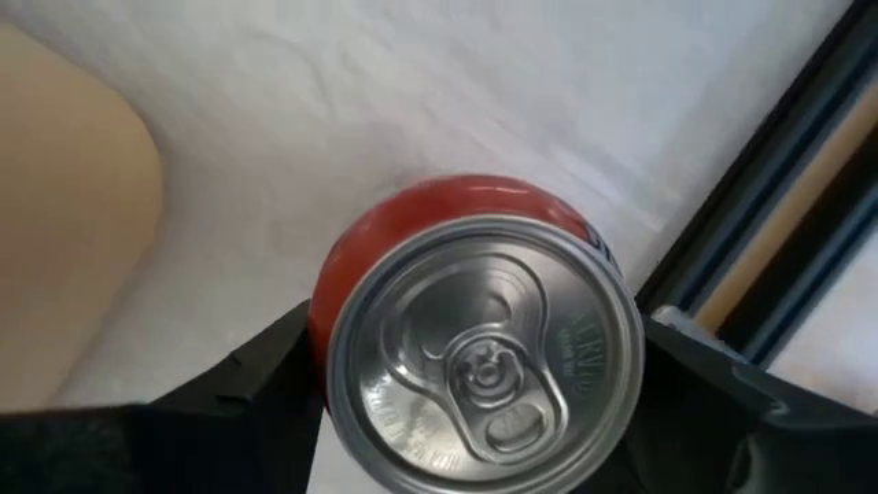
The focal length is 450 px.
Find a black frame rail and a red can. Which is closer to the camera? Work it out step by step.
Black frame rail: pixel (768, 206), depth ≈ 22.1 cm
Red can: pixel (479, 364), depth ≈ 8.0 cm
Compare the depths: 8.0 < 22.1
Closer: red can
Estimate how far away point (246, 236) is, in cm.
20.3
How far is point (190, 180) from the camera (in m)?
0.195
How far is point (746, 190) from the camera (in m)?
0.221
